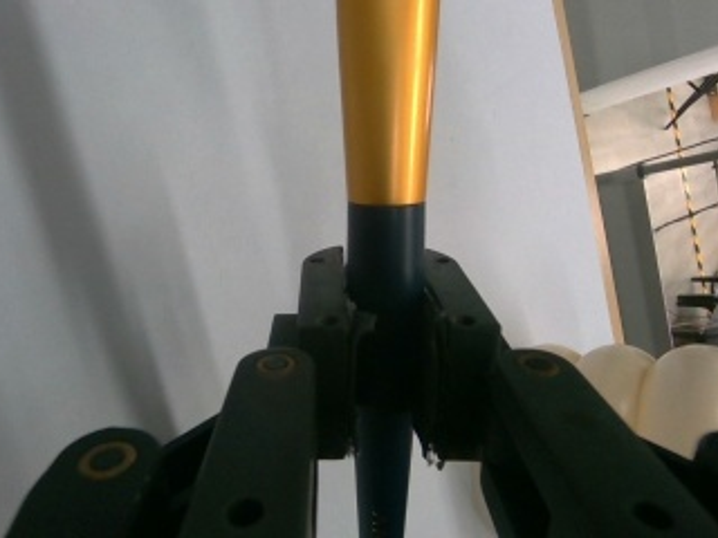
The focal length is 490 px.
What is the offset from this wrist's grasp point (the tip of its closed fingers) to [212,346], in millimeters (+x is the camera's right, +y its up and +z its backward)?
(-45, -16, -25)

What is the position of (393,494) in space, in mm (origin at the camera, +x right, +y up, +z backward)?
(7, -46, -99)

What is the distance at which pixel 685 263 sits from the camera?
3.583m

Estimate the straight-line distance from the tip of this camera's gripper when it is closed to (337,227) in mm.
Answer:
72

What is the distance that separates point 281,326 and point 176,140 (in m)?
0.077

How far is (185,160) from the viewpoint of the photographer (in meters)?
0.138

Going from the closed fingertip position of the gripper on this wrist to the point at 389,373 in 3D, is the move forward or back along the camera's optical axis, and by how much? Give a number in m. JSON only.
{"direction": "back", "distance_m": 0.023}

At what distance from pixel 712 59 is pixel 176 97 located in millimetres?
1752

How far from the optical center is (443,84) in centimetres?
24.9

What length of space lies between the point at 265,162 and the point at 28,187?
0.071 metres

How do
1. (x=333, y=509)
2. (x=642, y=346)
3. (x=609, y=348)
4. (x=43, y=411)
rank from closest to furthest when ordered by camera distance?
(x=43, y=411) < (x=333, y=509) < (x=609, y=348) < (x=642, y=346)

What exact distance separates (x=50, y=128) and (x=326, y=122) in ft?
0.315

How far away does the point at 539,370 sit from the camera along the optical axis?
7.2cm

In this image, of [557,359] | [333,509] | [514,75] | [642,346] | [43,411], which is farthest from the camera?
[642,346]

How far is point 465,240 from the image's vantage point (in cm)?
24.6

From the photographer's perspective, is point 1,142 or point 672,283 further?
point 672,283

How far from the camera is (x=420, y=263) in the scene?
0.088m

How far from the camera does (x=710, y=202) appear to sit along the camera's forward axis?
3.722 metres

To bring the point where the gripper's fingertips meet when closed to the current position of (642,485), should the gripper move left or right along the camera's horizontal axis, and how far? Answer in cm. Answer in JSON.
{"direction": "right", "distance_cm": 2.7}

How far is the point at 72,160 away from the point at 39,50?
2.7 centimetres

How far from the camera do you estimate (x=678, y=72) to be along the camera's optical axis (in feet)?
5.192

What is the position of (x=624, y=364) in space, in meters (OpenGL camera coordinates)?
(0.117, -0.042, -0.220)

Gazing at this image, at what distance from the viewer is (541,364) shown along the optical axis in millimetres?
74

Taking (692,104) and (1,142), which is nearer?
(1,142)

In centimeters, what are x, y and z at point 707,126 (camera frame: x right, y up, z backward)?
(236.7, 96.9, -343.3)

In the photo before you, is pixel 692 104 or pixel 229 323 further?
pixel 692 104

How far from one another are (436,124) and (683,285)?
12.718 ft
